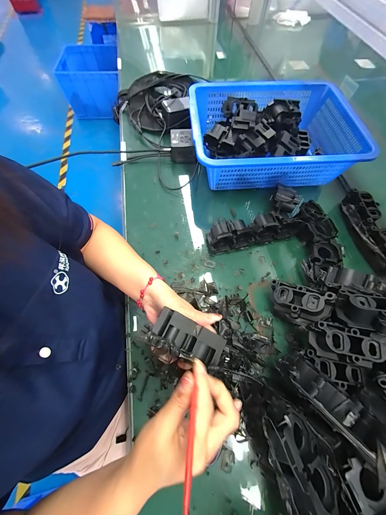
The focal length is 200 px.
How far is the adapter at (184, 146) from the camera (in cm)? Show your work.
Endpoints: (183, 129), (183, 163)
Physical size ≈ 9.7 cm
Size in the image = 163 − 129 = 34 px
Distance = focal length × physical size ÷ size in the image = 200 × 9.7 ÷ 34 = 57.1 cm
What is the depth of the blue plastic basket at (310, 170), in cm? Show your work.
Endpoints: (192, 139), (369, 132)
Physical size ≈ 45.9 cm
Size in the image = √((369 − 192)² + (139 − 132)²) = 177 px
Distance = focal length × physical size ÷ size in the image = 200 × 45.9 ÷ 177 = 51.9 cm
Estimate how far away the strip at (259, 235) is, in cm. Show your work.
Endpoints: (206, 238), (302, 222)
Physical size ≈ 21.6 cm
Size in the image = √((302 − 206)² + (238 − 222)²) = 97 px
Distance = focal length × physical size ÷ size in the image = 200 × 21.6 ÷ 97 = 44.5 cm
